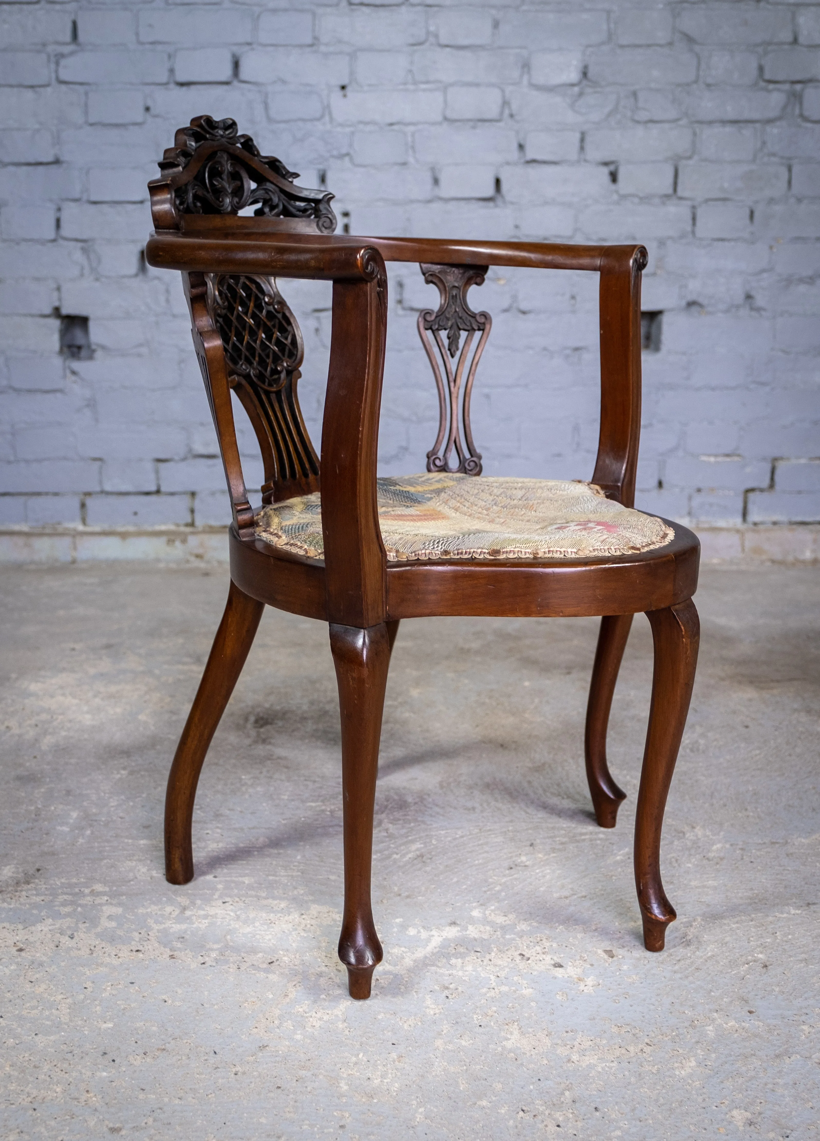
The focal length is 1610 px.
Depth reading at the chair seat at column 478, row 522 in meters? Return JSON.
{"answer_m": 1.64}
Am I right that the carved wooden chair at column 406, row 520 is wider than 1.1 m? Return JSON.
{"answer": false}
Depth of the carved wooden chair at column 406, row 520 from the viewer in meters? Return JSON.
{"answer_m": 1.63}
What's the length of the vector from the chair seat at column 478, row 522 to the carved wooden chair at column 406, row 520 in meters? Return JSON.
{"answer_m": 0.07}
